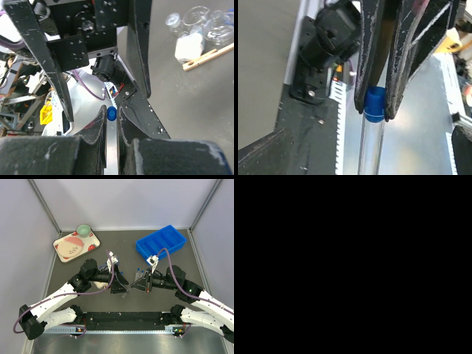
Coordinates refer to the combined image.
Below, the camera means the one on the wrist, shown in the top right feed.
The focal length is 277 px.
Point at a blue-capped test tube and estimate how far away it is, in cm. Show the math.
Pixel: (368, 168)
Opposite edges: (359, 150), (380, 152)
Span in pixels = √((380 - 359)² + (152 - 150)²) = 21 px
Actual span ≈ 1.2 cm
Distance = focal length · actual span / span in pixels = 277 · 1.2 / 21 = 15.8 cm
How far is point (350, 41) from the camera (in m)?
0.432
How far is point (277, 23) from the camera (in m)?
0.524
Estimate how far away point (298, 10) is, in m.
0.578
